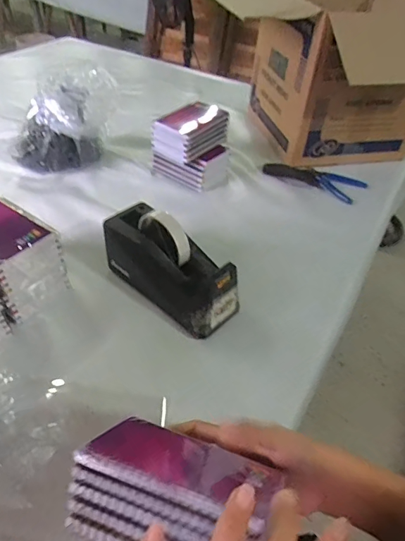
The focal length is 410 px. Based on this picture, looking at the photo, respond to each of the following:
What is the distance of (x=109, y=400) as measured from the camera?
1.574 ft

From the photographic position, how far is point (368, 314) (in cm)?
162.5

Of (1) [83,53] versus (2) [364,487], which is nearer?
(2) [364,487]

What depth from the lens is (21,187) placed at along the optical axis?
2.531 feet

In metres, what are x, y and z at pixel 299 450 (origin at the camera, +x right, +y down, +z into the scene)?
(0.079, 0.145, 0.340)

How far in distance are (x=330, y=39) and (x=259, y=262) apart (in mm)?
385

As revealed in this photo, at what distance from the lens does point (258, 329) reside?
1.868ft

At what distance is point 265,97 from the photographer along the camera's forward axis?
931 mm

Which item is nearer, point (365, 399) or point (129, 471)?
point (129, 471)

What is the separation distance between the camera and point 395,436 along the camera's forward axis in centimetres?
129.2

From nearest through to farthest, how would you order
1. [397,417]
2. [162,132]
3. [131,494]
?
[131,494]
[162,132]
[397,417]

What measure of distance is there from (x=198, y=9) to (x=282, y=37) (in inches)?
70.61

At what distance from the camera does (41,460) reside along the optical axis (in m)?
0.43

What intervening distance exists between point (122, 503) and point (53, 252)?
342mm

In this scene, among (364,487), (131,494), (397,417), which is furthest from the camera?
(397,417)

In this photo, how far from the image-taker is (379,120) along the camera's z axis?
0.76m

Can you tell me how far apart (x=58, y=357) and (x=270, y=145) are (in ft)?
2.17

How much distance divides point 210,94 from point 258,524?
3.661ft

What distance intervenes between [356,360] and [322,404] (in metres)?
0.26

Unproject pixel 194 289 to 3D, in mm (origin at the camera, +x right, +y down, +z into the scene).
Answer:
(-10, 23, 517)

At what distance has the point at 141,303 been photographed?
1.895ft

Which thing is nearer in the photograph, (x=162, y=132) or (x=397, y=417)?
(x=162, y=132)

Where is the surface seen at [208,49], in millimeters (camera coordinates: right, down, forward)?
(32, -1275, 2371)
